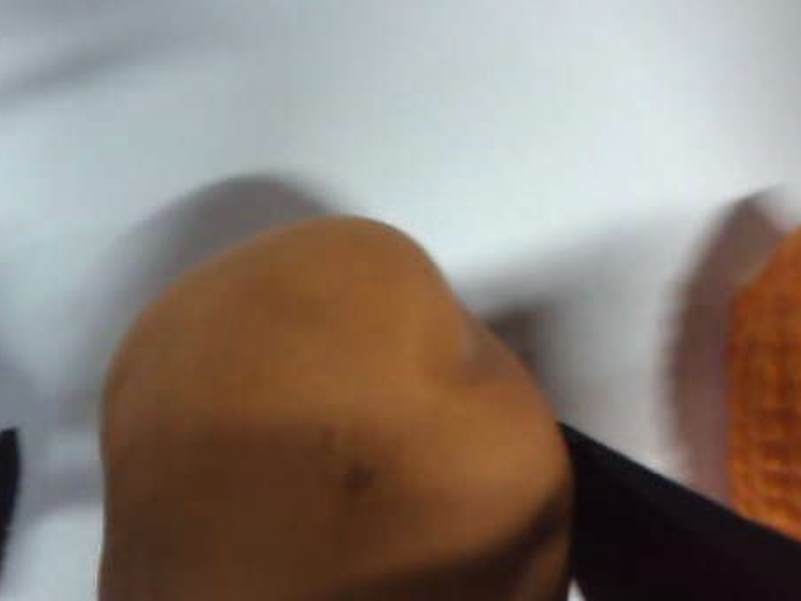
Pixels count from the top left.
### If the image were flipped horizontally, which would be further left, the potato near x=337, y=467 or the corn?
The corn

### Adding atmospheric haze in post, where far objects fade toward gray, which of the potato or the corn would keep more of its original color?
The potato

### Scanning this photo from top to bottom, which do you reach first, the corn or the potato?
The corn

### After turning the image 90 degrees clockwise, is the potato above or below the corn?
Above

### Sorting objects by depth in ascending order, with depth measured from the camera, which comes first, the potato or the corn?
The potato

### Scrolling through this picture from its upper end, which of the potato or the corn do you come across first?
The corn

